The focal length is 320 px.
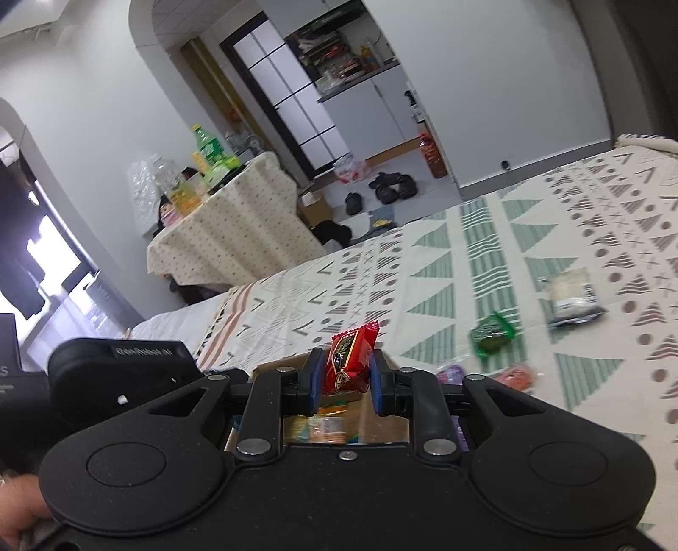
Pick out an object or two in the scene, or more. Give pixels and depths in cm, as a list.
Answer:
- green packet [492, 335]: 29.5 cm
- spotted cloth [229, 237]: 88.2 cm
- white packet [570, 296]: 27.1 cm
- small red snack packet [350, 360]: 12.5 cm
- patterned bedspread [466, 262]: 44.6 cm

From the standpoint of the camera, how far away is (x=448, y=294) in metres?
0.419

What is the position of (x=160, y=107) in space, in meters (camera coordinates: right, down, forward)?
(-1.041, -0.956, 1.342)

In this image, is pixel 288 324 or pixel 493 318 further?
pixel 288 324

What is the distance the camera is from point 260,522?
0.037 m

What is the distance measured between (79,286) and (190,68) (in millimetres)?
2418

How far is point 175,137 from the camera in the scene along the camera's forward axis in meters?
1.459

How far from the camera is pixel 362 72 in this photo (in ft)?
7.412

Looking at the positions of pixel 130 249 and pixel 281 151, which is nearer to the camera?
pixel 130 249

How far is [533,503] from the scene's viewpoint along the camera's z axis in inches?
1.41

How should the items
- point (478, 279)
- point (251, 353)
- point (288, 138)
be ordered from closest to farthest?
point (478, 279) → point (251, 353) → point (288, 138)

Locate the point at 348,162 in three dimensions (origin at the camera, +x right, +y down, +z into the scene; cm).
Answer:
(0.9, -94.4, 244.6)

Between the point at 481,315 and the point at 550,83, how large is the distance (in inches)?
53.29

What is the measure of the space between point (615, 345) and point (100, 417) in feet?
1.302

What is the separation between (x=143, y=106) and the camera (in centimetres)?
132.8

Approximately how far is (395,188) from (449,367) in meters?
1.750

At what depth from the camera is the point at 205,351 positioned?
669 mm

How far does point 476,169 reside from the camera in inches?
55.09
